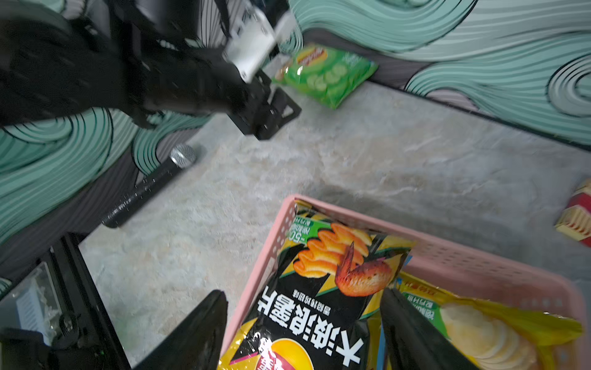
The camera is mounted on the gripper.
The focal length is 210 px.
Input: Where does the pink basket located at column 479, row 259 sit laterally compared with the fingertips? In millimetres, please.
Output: Right: 213 mm.
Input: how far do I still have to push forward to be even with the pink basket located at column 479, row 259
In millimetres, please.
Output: Approx. 123 mm.
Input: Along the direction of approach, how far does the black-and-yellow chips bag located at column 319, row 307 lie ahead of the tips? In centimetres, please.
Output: Approx. 7.0 cm.
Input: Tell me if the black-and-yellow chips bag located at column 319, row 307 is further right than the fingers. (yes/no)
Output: Yes.
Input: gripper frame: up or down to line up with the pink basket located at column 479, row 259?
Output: Down.
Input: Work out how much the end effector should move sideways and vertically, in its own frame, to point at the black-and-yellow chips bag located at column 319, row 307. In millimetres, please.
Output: Right: 18 mm; down: 108 mm.
